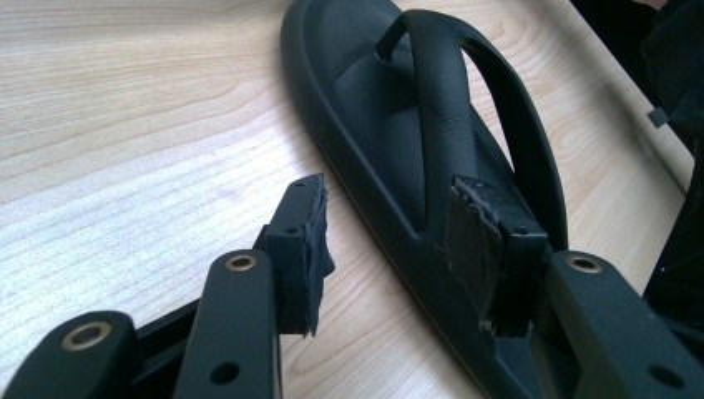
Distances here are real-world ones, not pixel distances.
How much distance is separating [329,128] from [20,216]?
0.127 metres

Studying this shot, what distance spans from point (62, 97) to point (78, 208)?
0.165 ft

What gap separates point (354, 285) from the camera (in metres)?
0.172

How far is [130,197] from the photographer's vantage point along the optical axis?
14.4cm

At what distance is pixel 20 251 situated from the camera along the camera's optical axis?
0.399ft

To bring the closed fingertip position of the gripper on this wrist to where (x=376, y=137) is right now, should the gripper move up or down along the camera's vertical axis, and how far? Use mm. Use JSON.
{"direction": "up", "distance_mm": 36}

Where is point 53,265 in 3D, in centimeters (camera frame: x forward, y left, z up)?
(12.4, 10.4, -2.3)

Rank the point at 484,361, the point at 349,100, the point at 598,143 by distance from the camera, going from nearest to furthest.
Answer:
the point at 484,361 → the point at 349,100 → the point at 598,143

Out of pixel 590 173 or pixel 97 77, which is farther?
pixel 590 173

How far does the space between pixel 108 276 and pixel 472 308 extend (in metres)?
0.148

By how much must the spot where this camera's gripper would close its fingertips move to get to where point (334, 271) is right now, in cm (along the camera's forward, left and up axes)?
(5.9, 1.8, -3.2)

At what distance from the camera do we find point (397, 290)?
18.1 centimetres

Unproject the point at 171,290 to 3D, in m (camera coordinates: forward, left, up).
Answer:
(0.137, 0.069, -0.035)

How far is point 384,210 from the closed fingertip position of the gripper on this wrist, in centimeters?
6.3

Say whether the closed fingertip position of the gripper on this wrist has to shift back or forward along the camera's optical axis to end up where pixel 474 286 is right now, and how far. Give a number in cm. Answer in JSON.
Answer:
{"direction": "back", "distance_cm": 2.0}

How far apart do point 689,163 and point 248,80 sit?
1.711 feet

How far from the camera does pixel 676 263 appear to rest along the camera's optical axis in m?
0.325

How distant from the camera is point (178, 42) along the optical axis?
182 mm

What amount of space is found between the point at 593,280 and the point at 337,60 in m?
0.179

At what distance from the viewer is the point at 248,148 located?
176 millimetres

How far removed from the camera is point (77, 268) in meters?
0.127

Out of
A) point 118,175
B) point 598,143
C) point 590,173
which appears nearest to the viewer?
point 118,175

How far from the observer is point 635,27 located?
49.1cm

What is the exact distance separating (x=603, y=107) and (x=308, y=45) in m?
0.349

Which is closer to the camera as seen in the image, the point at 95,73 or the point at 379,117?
the point at 95,73

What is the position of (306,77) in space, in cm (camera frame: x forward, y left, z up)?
(19.1, 2.4, 6.5)

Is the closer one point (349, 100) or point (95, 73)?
point (95, 73)
